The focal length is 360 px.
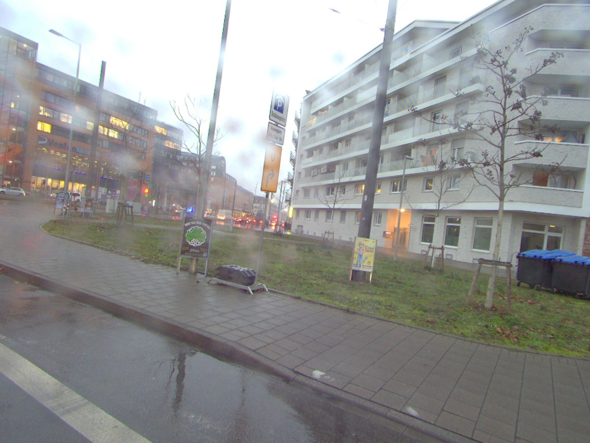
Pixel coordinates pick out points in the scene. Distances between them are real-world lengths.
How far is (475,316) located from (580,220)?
838 inches

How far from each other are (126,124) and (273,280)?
12.0 m

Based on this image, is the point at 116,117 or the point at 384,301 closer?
the point at 384,301

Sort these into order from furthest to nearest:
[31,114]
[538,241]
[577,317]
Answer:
[31,114] > [538,241] > [577,317]

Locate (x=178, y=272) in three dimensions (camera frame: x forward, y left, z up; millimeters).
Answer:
(8192, 2603, -1095)

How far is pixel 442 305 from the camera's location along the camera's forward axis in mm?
8057

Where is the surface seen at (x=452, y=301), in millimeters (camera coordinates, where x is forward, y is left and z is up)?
(8446, -3716, -1819)

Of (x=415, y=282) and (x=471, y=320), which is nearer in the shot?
(x=471, y=320)

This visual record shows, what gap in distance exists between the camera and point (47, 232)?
41.6ft

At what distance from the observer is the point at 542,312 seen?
8600 mm

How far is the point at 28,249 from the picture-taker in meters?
9.22

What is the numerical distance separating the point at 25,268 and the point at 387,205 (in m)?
32.1

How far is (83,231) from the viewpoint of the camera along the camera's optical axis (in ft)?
49.1

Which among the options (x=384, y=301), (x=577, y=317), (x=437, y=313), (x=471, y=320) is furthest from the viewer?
(x=577, y=317)

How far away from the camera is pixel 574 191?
22.3 meters

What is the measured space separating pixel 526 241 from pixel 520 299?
23.6 meters

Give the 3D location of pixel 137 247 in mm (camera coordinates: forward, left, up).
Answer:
(11127, 4752, -767)

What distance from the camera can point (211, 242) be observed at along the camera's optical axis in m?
8.32

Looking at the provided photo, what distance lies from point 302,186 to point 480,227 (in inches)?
1232

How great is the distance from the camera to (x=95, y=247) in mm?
10509

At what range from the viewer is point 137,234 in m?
16.4

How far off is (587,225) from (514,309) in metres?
19.9

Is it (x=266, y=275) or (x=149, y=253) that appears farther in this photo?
(x=149, y=253)
